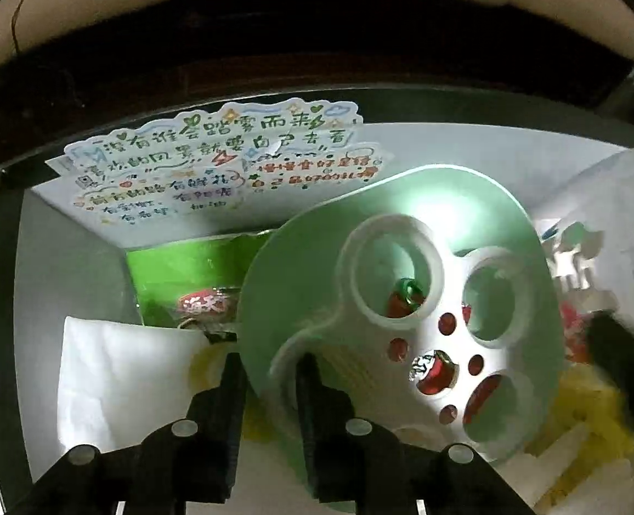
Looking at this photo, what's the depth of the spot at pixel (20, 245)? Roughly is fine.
7 cm.

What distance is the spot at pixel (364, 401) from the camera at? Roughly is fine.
10 cm.

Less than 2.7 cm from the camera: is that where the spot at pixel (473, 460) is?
no

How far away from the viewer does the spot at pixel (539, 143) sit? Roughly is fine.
It's roughly 10 cm from the lens.

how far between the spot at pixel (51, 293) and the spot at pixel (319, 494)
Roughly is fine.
My estimate is 10 cm.

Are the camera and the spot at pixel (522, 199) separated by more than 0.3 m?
no

